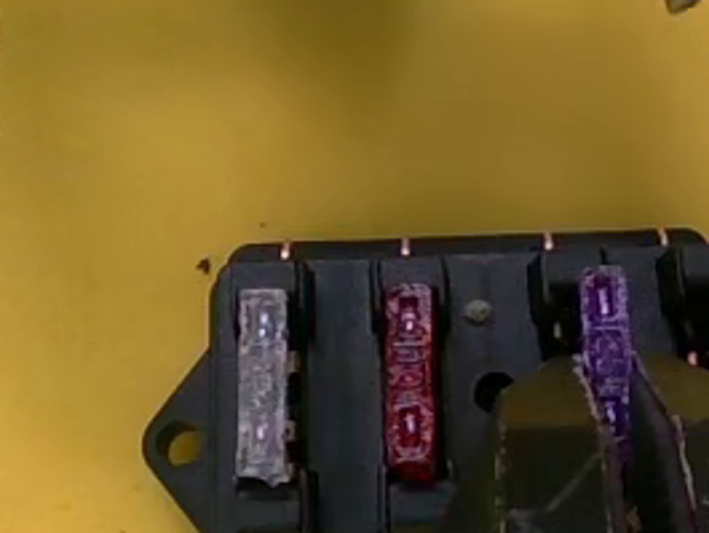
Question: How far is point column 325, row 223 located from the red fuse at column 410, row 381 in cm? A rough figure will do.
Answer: 3

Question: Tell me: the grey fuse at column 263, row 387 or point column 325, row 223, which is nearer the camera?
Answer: grey fuse at column 263, row 387

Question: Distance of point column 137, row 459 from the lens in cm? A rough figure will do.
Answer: 13

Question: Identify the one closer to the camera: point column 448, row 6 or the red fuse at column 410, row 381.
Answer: red fuse at column 410, row 381

